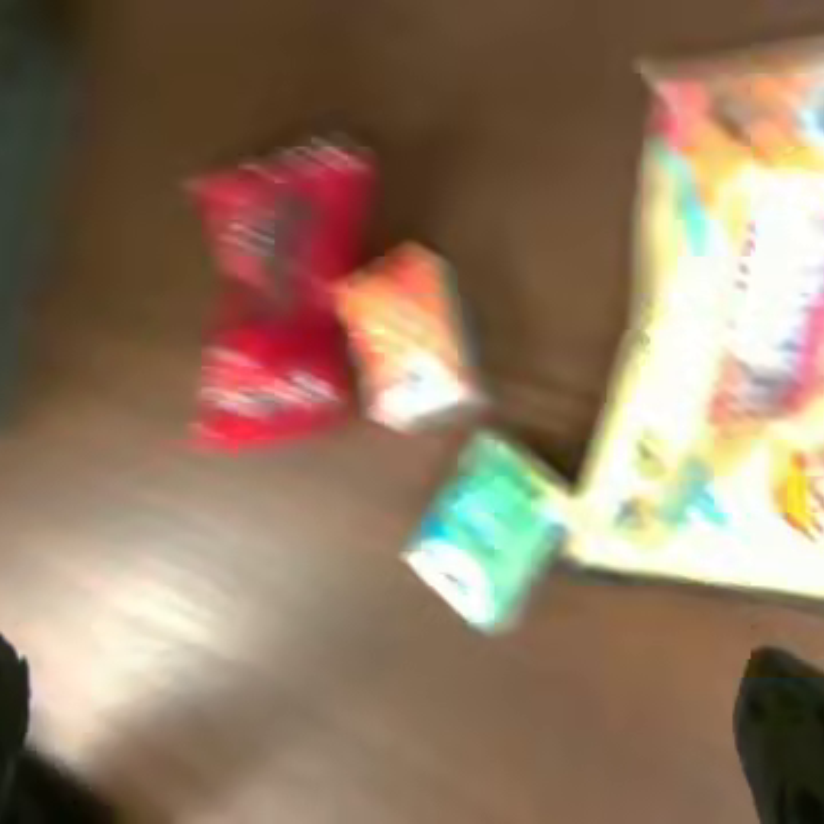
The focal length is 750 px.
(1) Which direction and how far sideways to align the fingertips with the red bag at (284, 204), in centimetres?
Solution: Left: 5.2 centimetres.
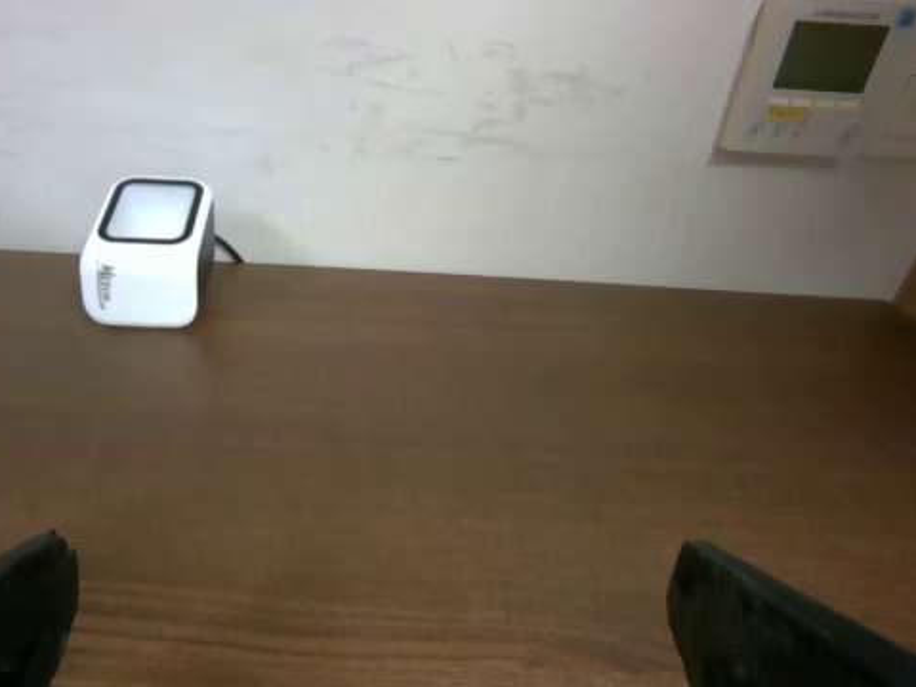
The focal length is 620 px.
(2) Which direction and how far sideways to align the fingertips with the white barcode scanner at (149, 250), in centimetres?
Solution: Left: 17.3 centimetres.
